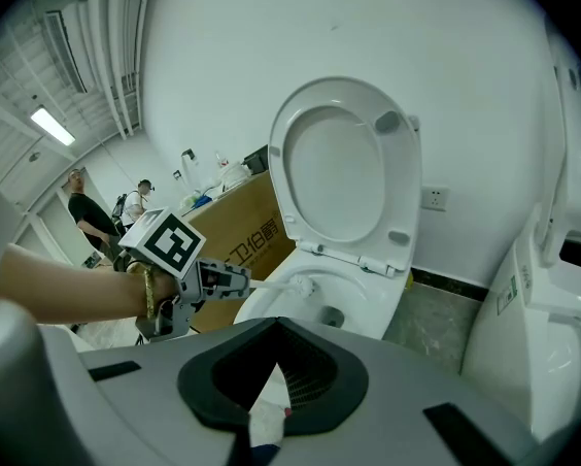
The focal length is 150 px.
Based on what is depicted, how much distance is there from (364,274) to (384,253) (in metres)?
0.09

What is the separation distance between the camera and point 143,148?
240.8cm

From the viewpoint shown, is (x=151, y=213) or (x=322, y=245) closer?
(x=151, y=213)

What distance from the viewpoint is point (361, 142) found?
0.821 ft

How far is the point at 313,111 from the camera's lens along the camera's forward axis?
0.874ft

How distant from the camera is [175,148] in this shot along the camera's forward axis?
1.62m

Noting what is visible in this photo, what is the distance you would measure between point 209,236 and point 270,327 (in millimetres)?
505

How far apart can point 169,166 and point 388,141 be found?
11.201 feet

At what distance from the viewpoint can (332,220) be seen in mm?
385

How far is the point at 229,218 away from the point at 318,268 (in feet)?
1.21

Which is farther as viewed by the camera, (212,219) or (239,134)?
(239,134)

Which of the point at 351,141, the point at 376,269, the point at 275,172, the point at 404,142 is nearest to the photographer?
the point at 404,142

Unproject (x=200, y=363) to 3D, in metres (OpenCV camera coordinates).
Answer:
(-0.037, 0.054, 0.046)

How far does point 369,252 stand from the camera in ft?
1.14

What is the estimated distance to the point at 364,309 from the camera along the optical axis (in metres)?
0.38

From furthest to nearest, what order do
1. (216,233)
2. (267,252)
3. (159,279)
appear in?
(267,252) > (216,233) > (159,279)

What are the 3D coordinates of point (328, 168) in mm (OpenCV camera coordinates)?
(82, -139, 325)

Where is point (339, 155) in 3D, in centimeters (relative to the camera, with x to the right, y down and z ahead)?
(9.9, -15.5, 29.2)

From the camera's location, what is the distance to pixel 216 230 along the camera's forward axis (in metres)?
0.53

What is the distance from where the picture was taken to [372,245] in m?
0.33

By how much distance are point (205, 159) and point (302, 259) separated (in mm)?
1362

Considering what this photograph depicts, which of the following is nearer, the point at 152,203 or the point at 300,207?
the point at 300,207

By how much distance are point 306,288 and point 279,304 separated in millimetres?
109
